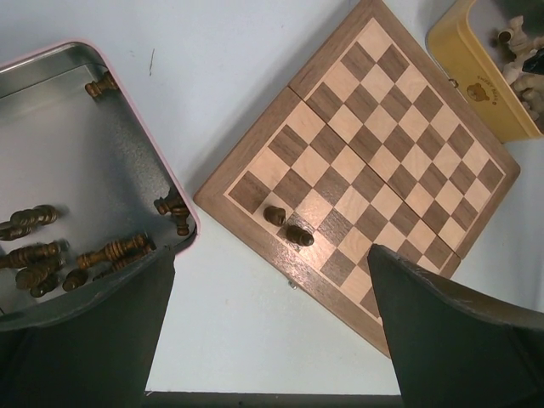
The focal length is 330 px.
1. Which way should the camera pan to push the dark brown pawn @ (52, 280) out of the frame as quickly as possible: right or left?
right
2. Would the board @ (372, 153) be cut away before the middle if you cropped the photo bit by bit from its left side?
no
3. Should a centred tool travel away from or towards the left side of the frame to grab the dark brown pawn?
towards
